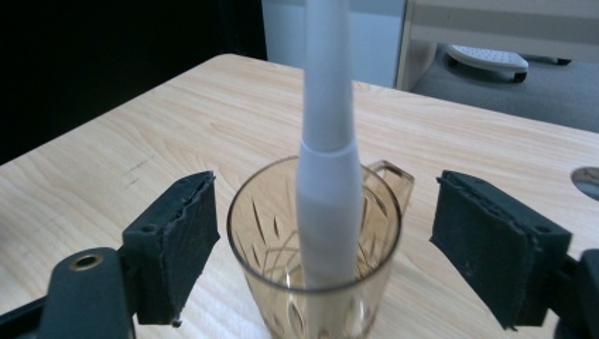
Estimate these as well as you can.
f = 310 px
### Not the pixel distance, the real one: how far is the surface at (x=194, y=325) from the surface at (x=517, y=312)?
19.3 cm

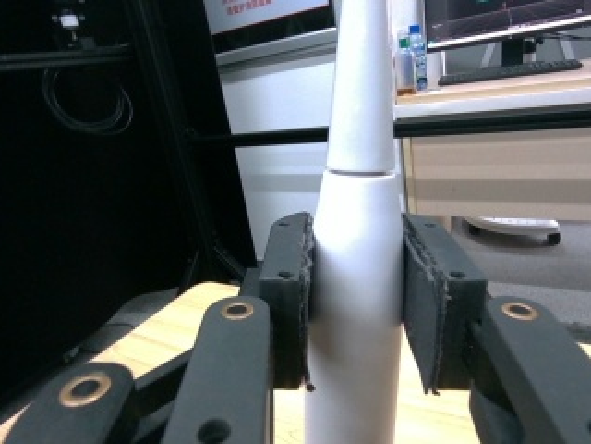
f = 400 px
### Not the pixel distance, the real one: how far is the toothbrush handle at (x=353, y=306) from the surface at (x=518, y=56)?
170.0 cm

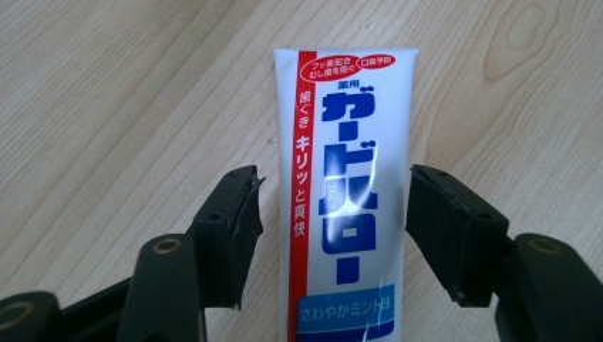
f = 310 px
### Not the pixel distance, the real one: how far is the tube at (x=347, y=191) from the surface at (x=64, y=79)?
14.3 cm

